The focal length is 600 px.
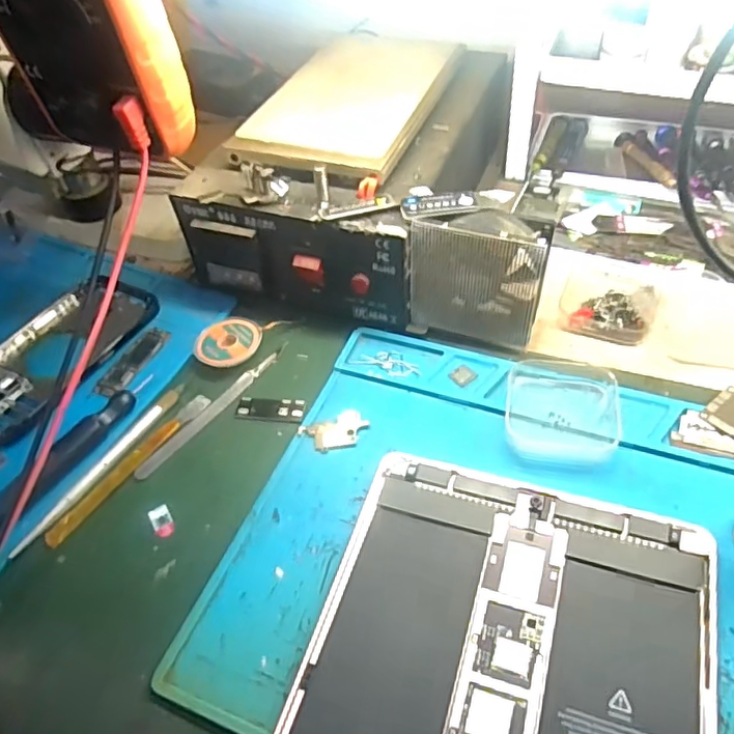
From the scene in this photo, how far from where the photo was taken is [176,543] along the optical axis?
1.078 feet

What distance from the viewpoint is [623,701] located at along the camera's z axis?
0.251m

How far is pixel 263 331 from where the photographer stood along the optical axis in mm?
418

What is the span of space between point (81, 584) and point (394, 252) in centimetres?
25.2

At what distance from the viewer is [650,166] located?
0.496 m

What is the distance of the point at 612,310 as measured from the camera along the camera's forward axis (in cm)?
39.8

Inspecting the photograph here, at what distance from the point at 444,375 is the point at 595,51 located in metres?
0.276

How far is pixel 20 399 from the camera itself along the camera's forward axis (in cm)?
39.7

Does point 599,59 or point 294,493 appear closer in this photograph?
point 294,493

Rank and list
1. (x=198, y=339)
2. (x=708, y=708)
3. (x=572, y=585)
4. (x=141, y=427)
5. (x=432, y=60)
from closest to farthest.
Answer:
(x=708, y=708), (x=572, y=585), (x=141, y=427), (x=198, y=339), (x=432, y=60)

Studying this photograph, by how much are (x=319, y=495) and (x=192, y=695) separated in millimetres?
115

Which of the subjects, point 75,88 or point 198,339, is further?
point 198,339

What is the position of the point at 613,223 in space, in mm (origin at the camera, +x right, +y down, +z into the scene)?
(191, -111, 467)

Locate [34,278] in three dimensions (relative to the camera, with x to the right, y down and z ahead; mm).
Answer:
(-265, -70, 488)

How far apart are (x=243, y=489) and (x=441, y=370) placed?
14.4 cm

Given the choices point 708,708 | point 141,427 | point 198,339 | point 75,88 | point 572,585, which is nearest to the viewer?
point 708,708

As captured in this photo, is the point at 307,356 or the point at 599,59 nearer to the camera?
the point at 307,356

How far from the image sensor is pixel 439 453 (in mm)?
347

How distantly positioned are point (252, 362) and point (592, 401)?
22.0cm

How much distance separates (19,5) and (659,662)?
0.419 m

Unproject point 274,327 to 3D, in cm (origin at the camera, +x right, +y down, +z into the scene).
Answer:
(-6.5, -2.8, 42.4)

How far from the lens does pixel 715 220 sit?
18.49 inches

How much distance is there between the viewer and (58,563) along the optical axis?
1.070ft
